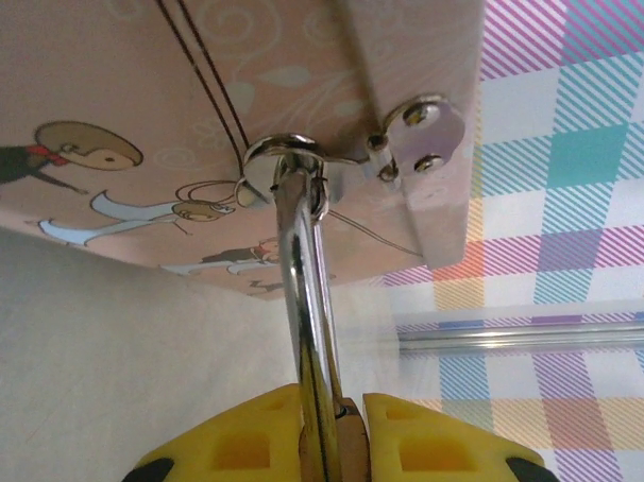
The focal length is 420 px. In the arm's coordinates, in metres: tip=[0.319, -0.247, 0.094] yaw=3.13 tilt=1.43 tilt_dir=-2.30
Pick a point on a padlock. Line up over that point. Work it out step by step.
Padlock: pixel (308, 319)
Going straight down, the gripper lands at: (48, 416)
Offset right in the picture ≈ -0.041 m (measured parallel to the ground, though from here the point appears right of the landing spot)
Offset up in the picture ≈ 0.012 m
Picture right, in the arm's axes = (cos(yaw), sin(yaw)) = (cos(3.13), sin(3.13)) = (-1.000, 0.012)
Picture up, in the arm's axes = (-sin(yaw), cos(yaw)) = (-0.012, -1.000)
Move = offset right × picture right + offset up × picture up = -0.041 × (-1.000, 0.012) + 0.012 × (-0.012, -1.000) = (0.041, -0.012) m
Goal = tip + move = (0.319, -0.247) + (0.041, -0.012) = (0.360, -0.259) m
Distance to move = √(0.041² + (-0.012)²) = 0.043 m
Lined up before moving (within 0.02 m)? 0.043 ≥ 0.02, so no
